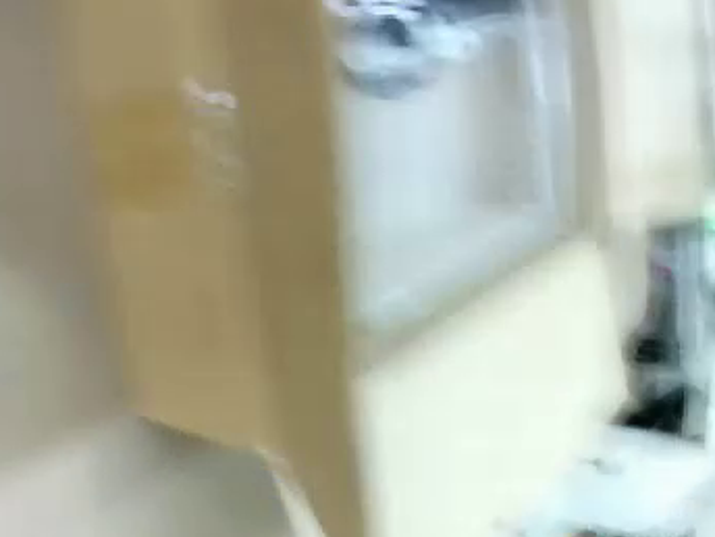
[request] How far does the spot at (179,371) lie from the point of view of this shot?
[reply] roughly 33.5 cm
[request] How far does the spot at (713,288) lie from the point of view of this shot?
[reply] roughly 180.8 cm
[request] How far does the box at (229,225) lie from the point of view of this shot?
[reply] roughly 28.7 cm
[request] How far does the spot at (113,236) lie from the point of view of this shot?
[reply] roughly 33.8 cm
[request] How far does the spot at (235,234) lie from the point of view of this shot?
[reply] roughly 28.6 cm
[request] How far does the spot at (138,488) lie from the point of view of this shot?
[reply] roughly 37.2 cm
